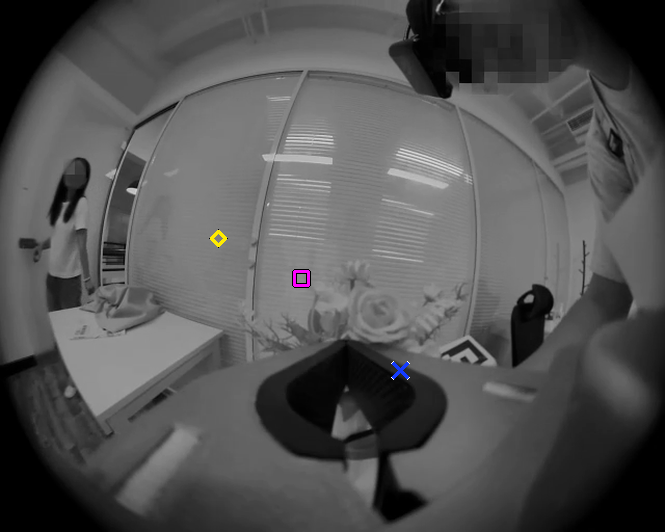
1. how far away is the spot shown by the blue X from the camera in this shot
2.0 inches
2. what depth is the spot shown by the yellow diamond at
24.7 inches
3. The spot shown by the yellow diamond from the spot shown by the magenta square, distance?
17.6 inches
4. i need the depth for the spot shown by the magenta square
26.4 inches
